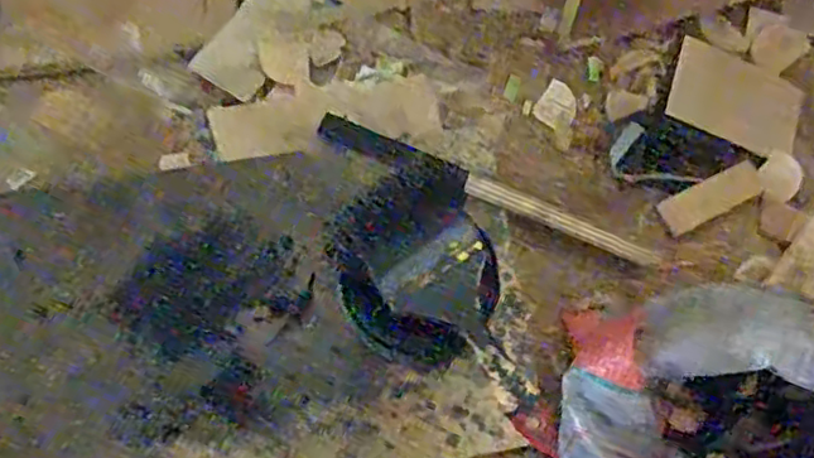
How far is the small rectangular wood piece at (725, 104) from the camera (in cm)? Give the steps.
Edge pixels: (674, 74), (797, 128)
Physical size ~ 13.4 cm
Size in pixels = sqrt((797 - 674)**2 + (128 - 74)**2) = 134 px
Focal length ~ 750 px
Distance from the camera = focal length * physical size / size in pixels = 750 * 13.4 / 134 = 75.0 cm
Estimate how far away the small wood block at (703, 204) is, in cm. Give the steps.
Edge pixels: (662, 222), (759, 175)
Physical size ~ 10.3 cm
Size in pixels = sqrt((759 - 662)**2 + (222 - 175)**2) = 108 px
Distance from the camera = focal length * physical size / size in pixels = 750 * 10.3 / 108 = 71.5 cm
